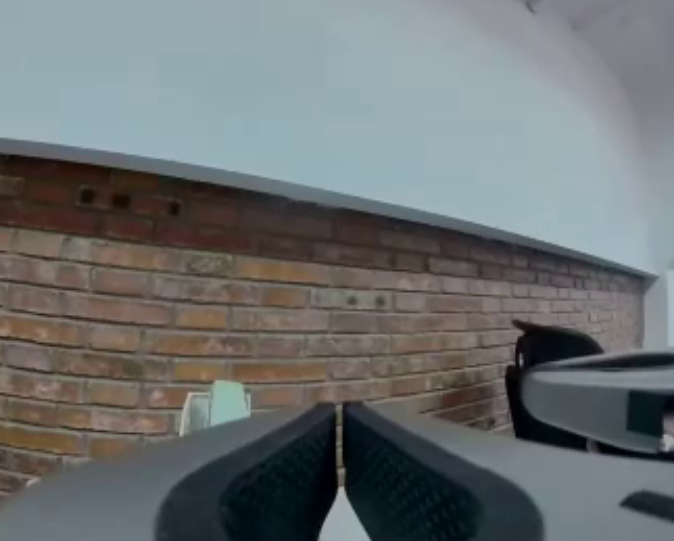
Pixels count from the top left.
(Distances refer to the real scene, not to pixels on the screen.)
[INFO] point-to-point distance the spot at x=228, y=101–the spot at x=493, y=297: 1010 mm.
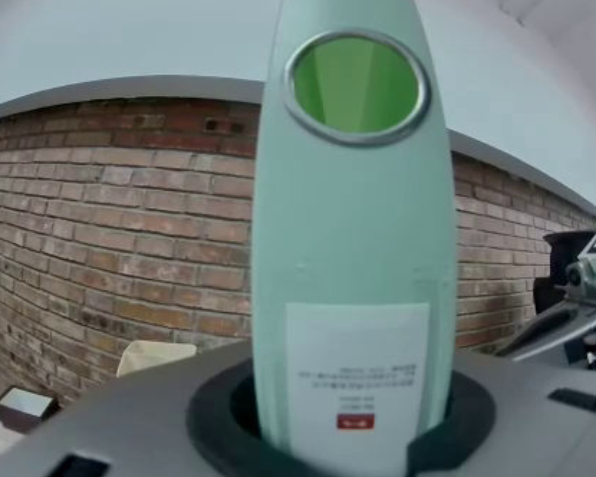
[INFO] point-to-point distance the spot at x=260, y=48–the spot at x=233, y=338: 736 mm.
